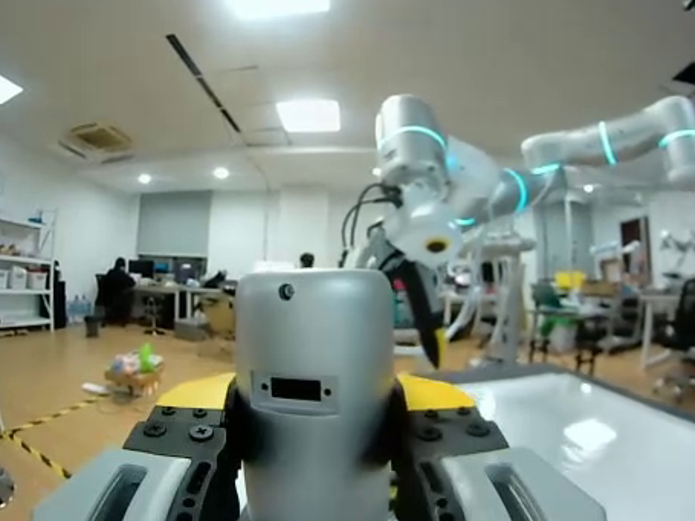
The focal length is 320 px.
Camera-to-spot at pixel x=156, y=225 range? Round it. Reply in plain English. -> The depth is 5.0 metres.
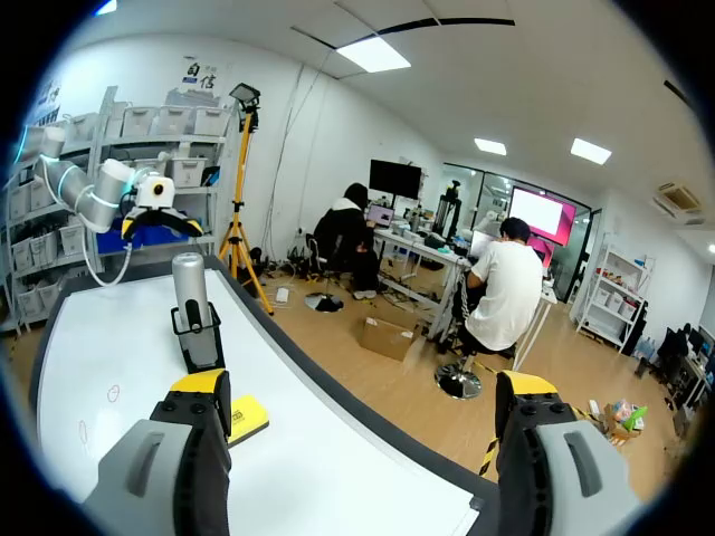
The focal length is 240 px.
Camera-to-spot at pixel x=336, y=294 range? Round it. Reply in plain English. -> The depth is 2.4 metres.
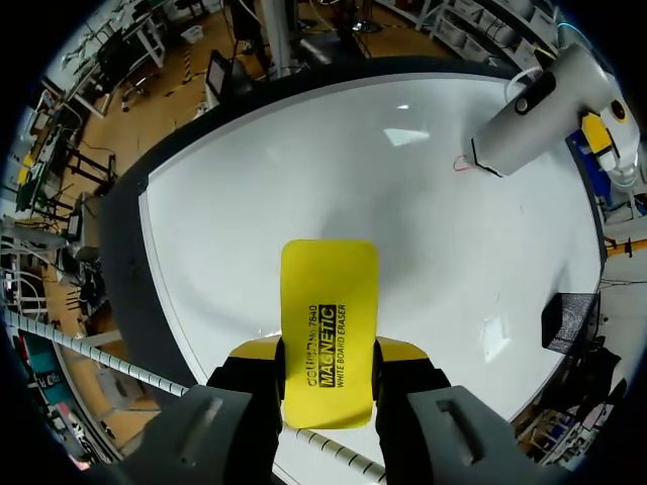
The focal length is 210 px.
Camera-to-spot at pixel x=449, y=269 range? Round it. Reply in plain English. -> The depth is 0.2 metres.
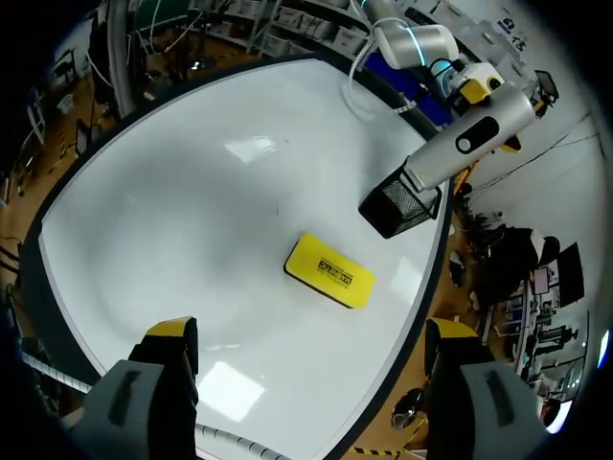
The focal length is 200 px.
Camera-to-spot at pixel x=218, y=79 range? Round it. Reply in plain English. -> The depth is 0.3 metres.
